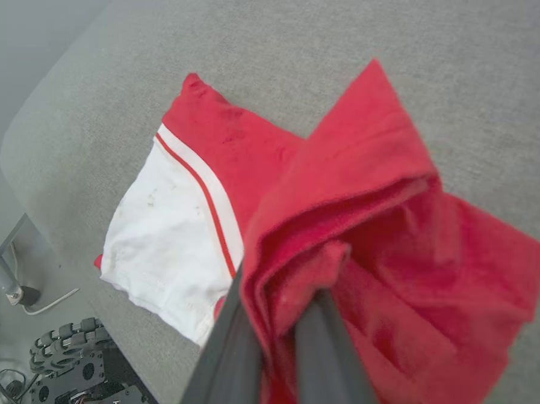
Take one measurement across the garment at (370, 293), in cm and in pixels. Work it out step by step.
Actual size ≈ 27.1 cm
Edges: (172, 105), (481, 399)
Apparent size = √((481 - 172)² + (399 - 105)²) = 427 px
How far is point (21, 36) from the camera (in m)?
0.704
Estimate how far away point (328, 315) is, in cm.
6.8
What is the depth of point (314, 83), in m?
0.234
